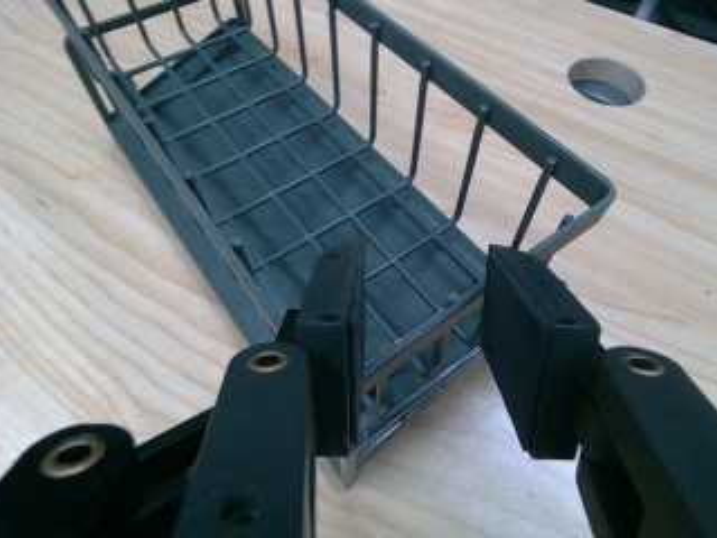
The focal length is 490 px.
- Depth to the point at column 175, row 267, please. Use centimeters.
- 23.5 cm or so.
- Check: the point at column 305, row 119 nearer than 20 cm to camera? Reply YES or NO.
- NO
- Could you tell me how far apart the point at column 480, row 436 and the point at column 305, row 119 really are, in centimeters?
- About 19.1 cm, straight-line.
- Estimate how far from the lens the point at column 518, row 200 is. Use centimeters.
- Its depth is about 25.4 cm.
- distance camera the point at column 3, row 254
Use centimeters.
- Its depth is about 24.1 cm.
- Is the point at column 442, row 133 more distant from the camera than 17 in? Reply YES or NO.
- NO
